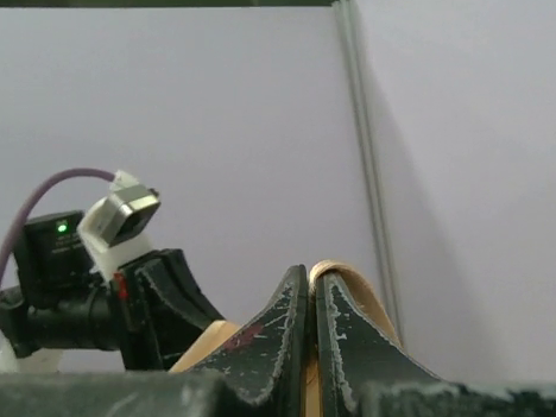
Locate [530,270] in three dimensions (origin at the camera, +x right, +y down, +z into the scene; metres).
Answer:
(0.471, 0.116, 0.916)

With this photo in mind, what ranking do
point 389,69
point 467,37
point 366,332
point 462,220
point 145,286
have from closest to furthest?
1. point 366,332
2. point 145,286
3. point 467,37
4. point 462,220
5. point 389,69

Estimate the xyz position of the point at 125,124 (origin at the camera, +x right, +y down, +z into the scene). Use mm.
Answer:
(-261, -146, 914)

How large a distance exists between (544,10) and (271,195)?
1.983ft

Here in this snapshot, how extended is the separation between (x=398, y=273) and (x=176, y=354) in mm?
895

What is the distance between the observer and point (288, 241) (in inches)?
43.20

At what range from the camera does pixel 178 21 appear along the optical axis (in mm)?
951

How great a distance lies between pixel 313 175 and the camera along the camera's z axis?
3.682 feet

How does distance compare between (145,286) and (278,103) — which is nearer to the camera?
(145,286)

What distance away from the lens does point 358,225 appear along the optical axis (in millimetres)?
1197

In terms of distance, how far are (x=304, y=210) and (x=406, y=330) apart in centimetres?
41.7

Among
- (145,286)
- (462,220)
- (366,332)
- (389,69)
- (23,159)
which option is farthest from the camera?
(389,69)

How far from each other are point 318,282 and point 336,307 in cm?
2.1

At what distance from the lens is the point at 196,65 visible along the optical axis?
973 millimetres

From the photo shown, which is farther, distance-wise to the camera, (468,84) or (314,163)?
(314,163)

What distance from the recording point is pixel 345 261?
3.880 feet

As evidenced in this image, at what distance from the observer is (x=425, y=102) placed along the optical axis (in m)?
1.044

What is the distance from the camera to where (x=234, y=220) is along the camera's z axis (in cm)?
103.1

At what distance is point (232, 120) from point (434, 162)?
0.425m

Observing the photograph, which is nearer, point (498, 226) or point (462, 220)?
point (498, 226)

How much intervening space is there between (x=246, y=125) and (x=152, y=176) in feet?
0.703

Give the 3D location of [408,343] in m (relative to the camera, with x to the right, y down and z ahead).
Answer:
(0.326, 0.338, 1.260)

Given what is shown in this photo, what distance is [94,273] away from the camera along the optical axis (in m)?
0.468
